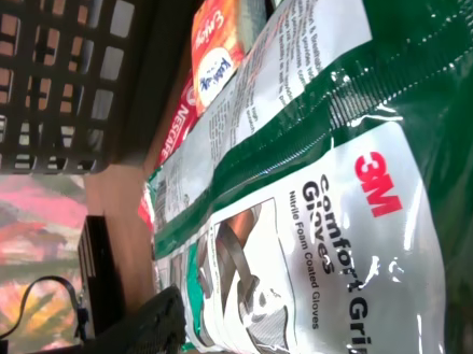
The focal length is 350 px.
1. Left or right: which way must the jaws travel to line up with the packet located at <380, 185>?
right
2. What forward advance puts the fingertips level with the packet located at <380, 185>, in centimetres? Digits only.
1.1
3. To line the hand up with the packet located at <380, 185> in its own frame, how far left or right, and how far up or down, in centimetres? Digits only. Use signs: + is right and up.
2.4, 3.4
